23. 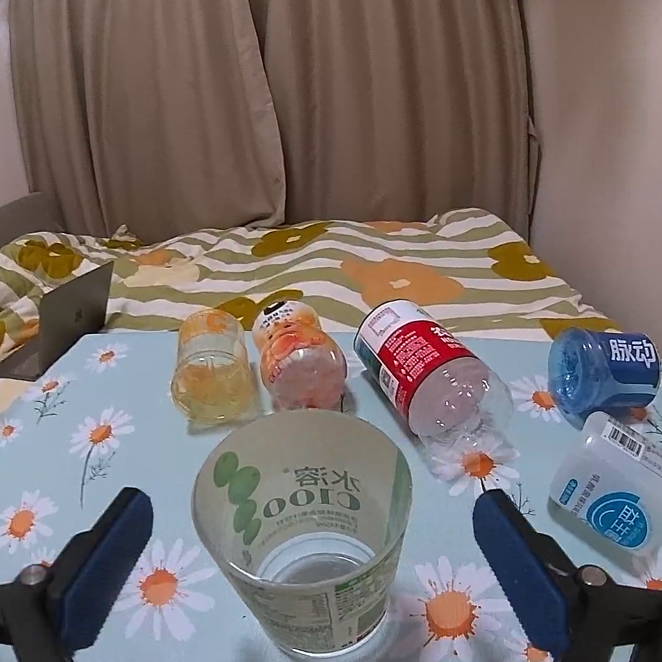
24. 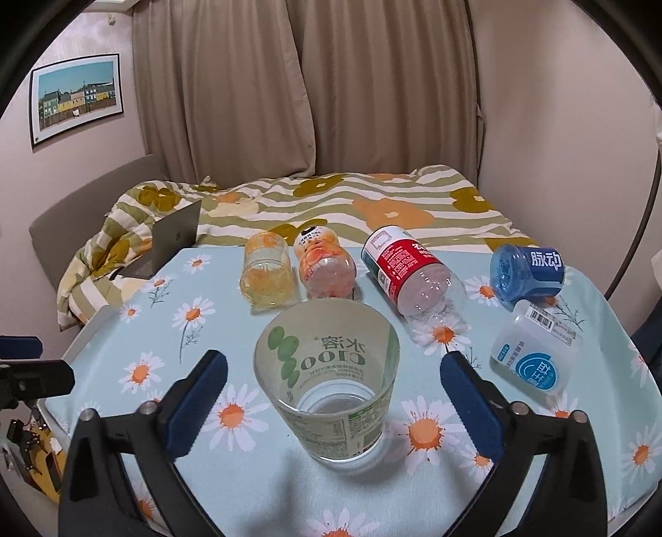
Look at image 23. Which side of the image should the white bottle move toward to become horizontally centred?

left

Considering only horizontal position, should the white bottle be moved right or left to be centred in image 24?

left

